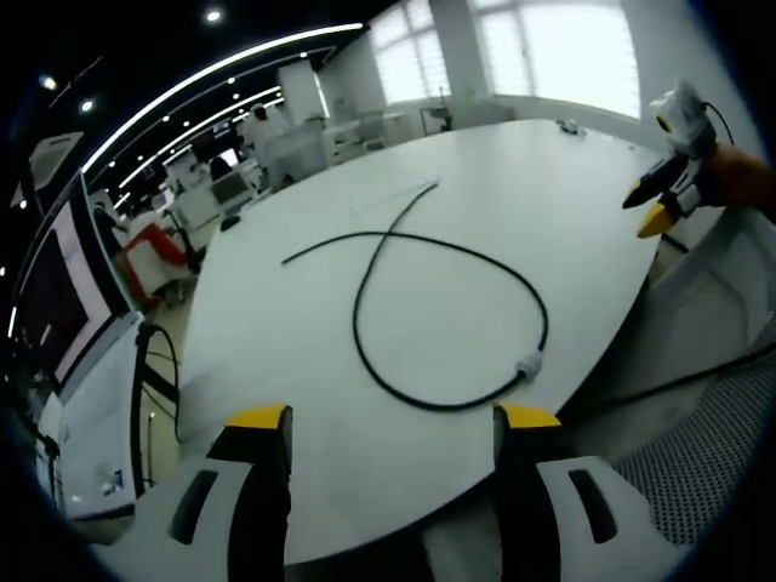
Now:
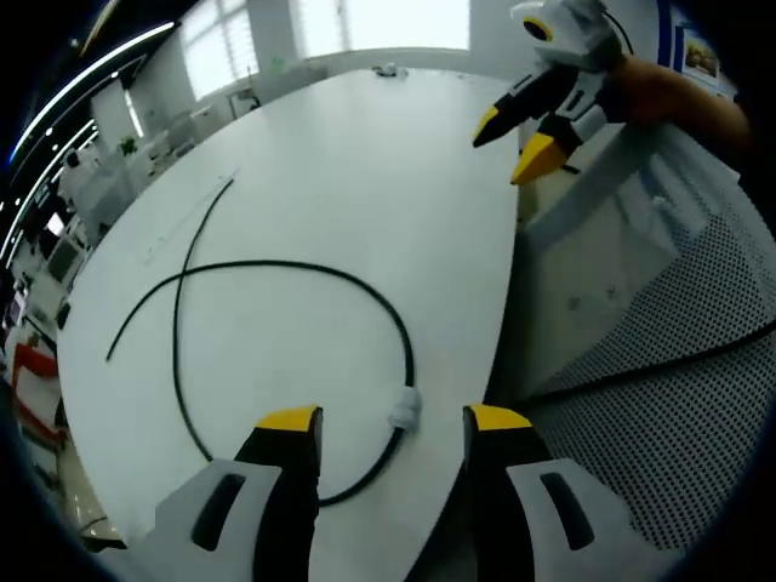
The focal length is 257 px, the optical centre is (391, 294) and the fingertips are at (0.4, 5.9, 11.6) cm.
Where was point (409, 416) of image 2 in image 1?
[532, 368]
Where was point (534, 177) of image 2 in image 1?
[650, 234]
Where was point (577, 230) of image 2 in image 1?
[679, 296]
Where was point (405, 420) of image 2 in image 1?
[529, 368]
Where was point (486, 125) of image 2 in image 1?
[632, 193]
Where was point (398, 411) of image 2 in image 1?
[526, 361]
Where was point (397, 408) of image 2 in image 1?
[526, 359]
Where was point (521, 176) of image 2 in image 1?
[643, 231]
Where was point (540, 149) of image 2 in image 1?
[655, 213]
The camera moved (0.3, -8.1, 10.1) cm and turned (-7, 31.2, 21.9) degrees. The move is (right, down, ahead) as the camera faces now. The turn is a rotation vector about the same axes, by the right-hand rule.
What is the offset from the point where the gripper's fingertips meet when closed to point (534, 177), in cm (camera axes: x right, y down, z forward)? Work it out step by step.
Match in image 1: (650, 234)
Lens distortion: too large to triangulate
Estimated depth ≈ 15.8 cm
Right of the camera ≈ 10.7 cm
Down from the camera ≈ -8.8 cm
Offset = (right, down, depth) - fingertips = (10.7, -8.8, 15.8) - (0.4, 5.9, 11.6) = (10.3, -14.7, 4.2) cm
Between the fingers? no
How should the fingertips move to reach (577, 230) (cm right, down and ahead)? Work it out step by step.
Match in image 1: (679, 296)
Lens distortion: too large to triangulate
Estimated depth ≈ 21.1 cm
Right of the camera ≈ 19.4 cm
Down from the camera ≈ -6.6 cm
Offset = (right, down, depth) - fingertips = (19.4, -6.6, 21.1) - (0.4, 5.9, 11.6) = (19.0, -12.5, 9.5) cm
Between the fingers? no
